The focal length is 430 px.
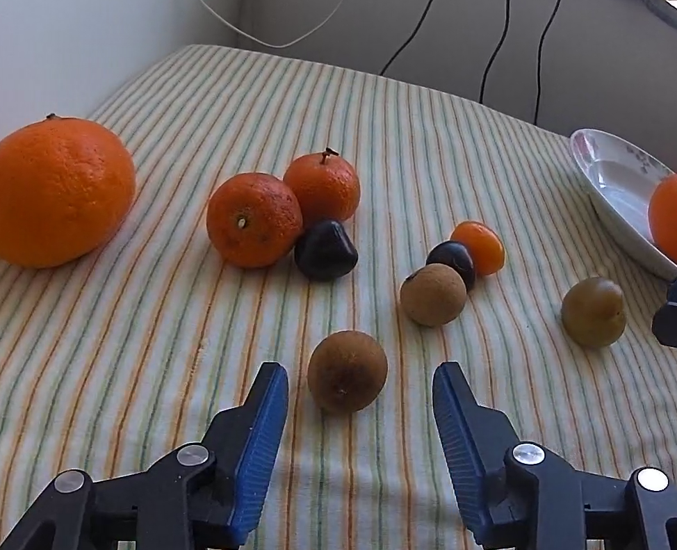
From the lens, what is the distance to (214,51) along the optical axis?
0.32m

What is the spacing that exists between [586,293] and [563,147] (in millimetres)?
216

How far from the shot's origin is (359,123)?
27.4 cm

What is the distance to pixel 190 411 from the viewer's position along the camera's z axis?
0.13 meters

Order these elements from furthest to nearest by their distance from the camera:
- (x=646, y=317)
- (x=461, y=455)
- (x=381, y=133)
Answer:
(x=381, y=133) > (x=646, y=317) > (x=461, y=455)

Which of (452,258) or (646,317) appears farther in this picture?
(646,317)

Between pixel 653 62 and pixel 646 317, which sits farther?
pixel 653 62

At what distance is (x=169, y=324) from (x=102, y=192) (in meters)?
0.06

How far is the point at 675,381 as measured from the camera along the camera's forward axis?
171 millimetres

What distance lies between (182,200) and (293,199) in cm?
6.4

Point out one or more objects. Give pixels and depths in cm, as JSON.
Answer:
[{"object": "big orange", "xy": [54, 190], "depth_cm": 12.8}, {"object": "brown longan", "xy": [433, 293], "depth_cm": 15.9}, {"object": "dark plum", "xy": [325, 249], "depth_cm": 17.1}, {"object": "kumquat", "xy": [479, 246], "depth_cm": 19.1}]

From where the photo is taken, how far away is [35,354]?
127 millimetres

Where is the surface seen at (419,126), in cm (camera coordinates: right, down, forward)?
(5.7, -10.5, 28.7)

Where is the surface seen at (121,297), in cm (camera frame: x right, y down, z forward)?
(-8.5, 0.9, 15.1)

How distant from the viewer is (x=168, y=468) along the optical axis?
0.07 m

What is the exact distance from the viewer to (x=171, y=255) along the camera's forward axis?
172 mm

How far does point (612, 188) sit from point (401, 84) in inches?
7.68

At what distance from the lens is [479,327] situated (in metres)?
0.17
